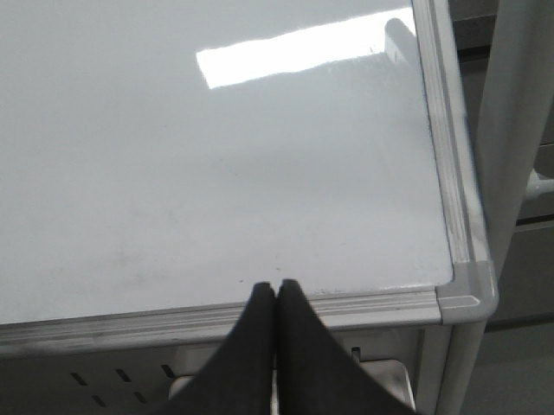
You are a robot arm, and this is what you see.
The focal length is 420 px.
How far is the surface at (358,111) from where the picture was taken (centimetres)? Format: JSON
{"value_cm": 25.1}

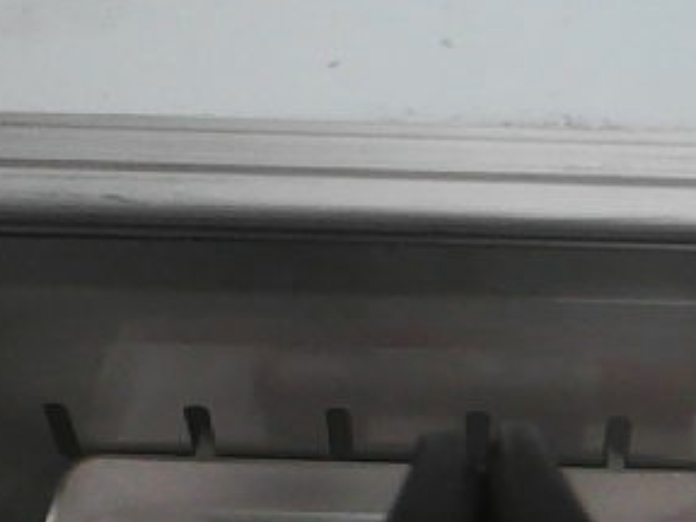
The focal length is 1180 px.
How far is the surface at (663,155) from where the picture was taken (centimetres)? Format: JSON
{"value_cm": 21.9}

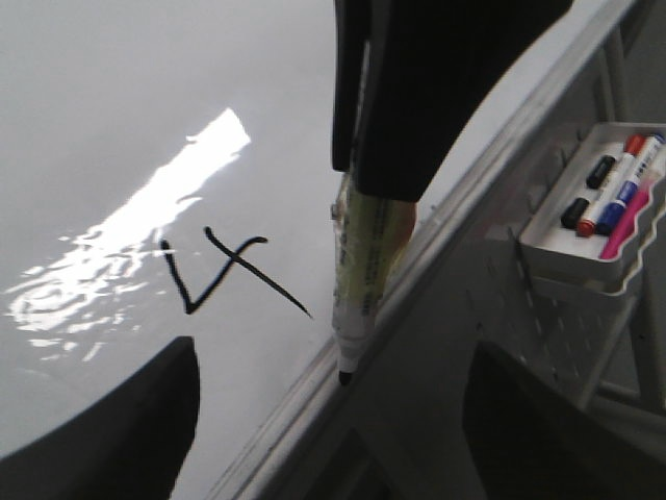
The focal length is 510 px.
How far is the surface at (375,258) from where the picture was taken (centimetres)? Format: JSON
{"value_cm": 16.7}

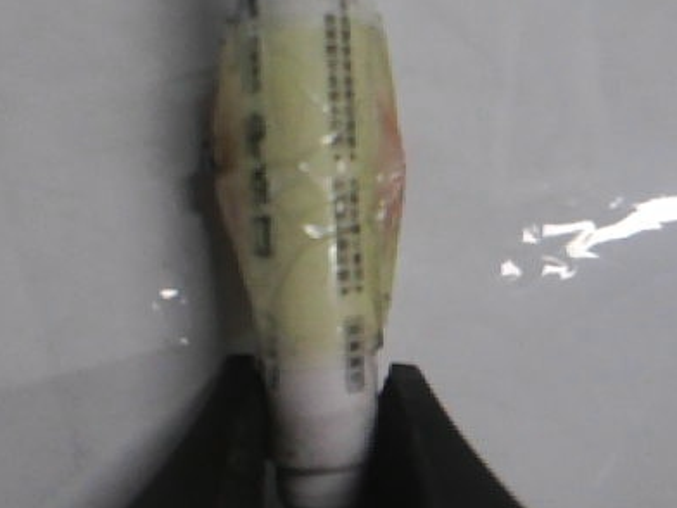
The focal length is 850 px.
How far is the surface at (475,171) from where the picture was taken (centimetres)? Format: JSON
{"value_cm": 14.7}

